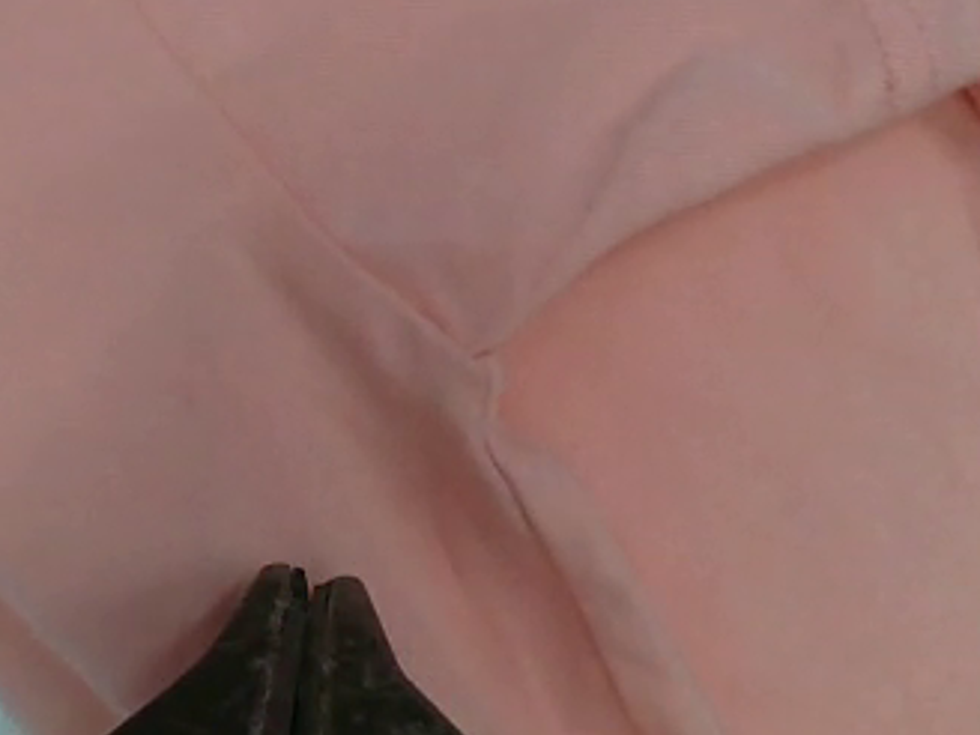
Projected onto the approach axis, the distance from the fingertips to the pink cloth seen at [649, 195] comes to 54 millimeters.
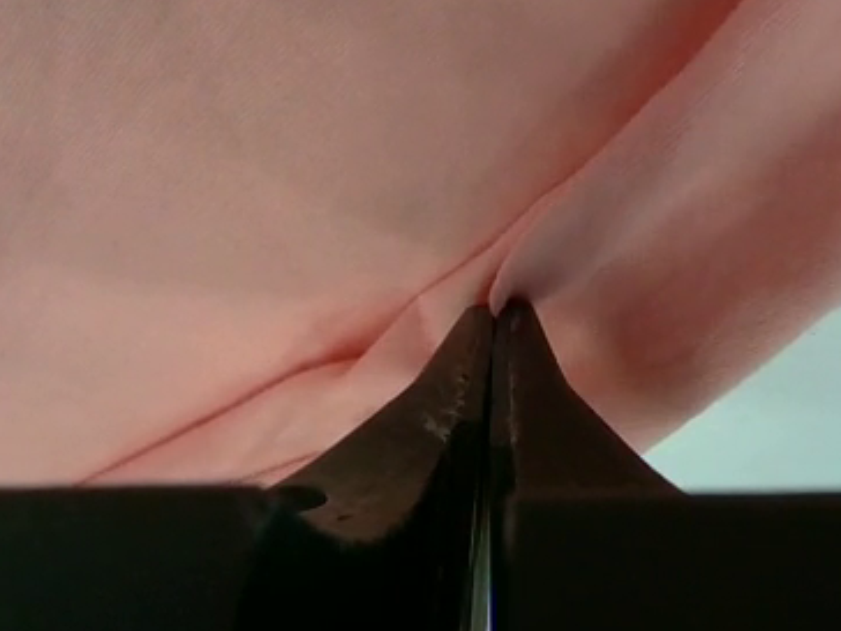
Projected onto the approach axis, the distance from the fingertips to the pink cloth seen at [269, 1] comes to 9 millimeters.
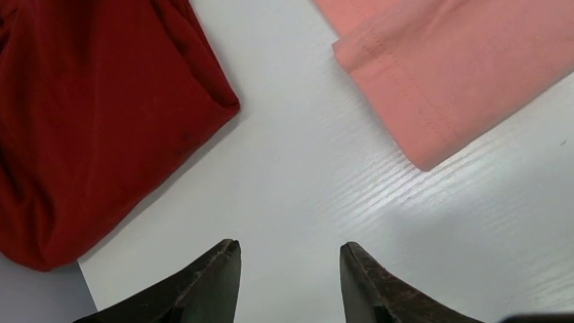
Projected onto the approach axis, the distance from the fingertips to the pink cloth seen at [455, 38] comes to 111 millimeters.
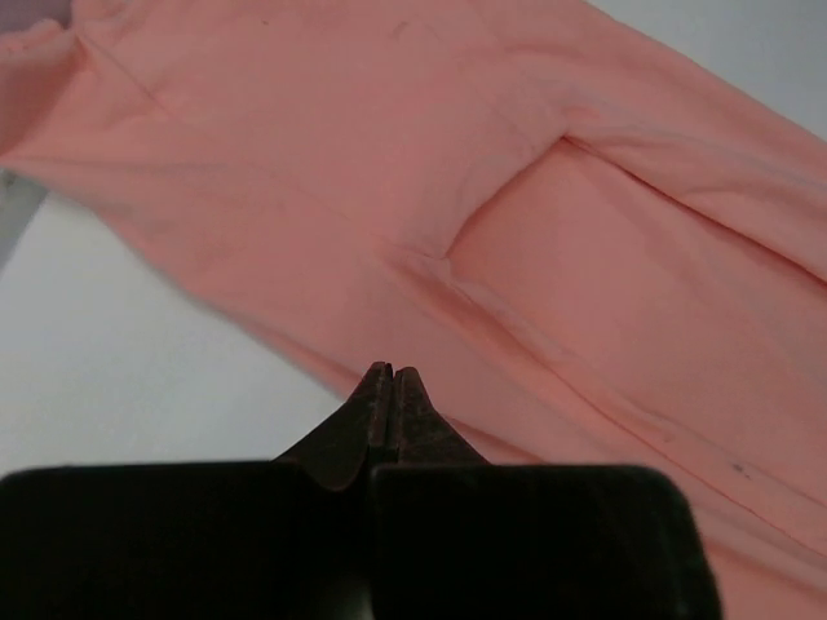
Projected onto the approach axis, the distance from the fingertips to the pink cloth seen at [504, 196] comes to 126 millimeters.
